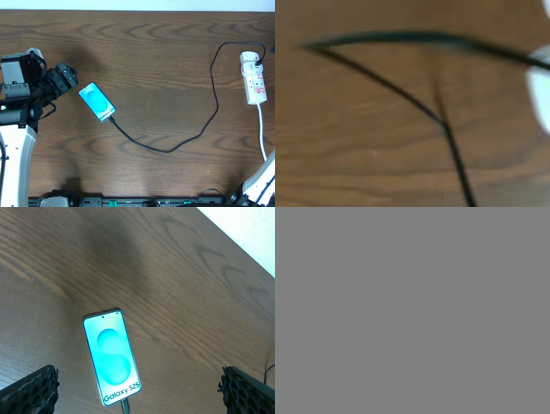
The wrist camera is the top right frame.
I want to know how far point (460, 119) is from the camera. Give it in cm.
33.6 centimeters.
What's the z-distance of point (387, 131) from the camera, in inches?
15.2 inches.
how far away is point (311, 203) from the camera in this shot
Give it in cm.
46.8 centimeters.
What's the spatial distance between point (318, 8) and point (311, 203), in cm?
19.1 centimeters.
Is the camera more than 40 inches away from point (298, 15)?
No.
